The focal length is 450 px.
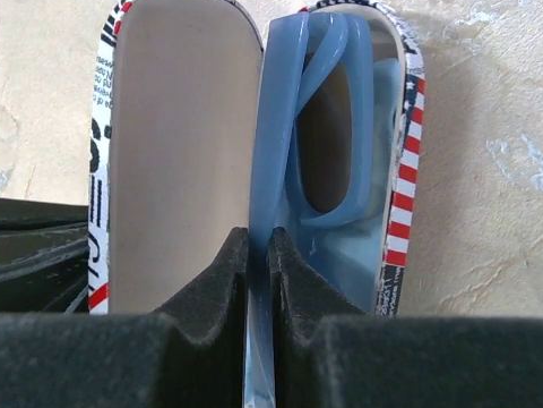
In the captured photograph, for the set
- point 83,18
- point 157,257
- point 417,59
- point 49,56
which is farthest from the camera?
point 49,56

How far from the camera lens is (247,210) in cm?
15.1

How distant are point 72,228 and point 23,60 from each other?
0.582 feet

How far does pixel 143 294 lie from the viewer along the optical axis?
13.4cm

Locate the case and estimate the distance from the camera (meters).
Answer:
[182,138], 0.131 meters

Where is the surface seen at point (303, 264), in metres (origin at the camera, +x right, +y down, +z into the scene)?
(0.008, 0.015, 0.110)

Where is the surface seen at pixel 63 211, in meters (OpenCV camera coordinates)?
(-0.069, 0.002, 0.146)

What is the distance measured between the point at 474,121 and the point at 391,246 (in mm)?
48

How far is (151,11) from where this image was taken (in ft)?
0.380

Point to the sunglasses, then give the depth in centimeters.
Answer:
[277,138], 12.8 centimeters

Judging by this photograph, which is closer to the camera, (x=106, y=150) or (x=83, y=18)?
(x=106, y=150)

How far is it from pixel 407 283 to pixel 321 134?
6.1 centimetres

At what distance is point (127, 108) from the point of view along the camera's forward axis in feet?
0.388

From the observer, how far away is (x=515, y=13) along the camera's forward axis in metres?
0.127

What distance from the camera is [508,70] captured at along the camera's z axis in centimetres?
13.0

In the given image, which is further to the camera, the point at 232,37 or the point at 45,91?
the point at 45,91

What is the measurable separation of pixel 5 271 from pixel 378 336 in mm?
112

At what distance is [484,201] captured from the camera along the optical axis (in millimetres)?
139

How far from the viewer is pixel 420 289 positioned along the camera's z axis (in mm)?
154
